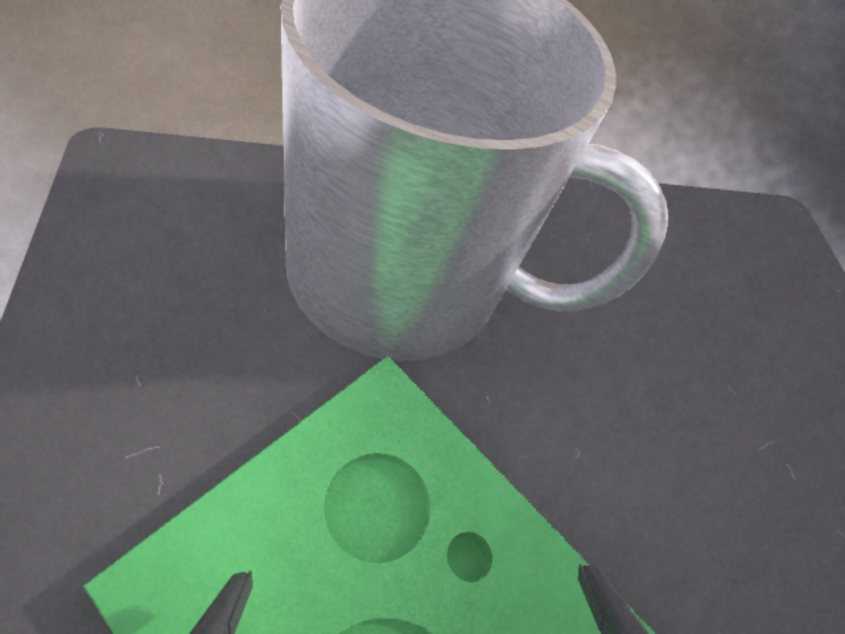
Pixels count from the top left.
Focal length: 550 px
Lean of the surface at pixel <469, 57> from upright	0 degrees
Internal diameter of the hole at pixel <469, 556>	1.4 cm
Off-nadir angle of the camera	34 degrees
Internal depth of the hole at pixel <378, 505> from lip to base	0.6 cm
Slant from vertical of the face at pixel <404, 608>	90 degrees
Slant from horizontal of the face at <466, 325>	90 degrees
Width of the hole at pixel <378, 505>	3.3 cm
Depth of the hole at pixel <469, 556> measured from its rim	0.8 cm
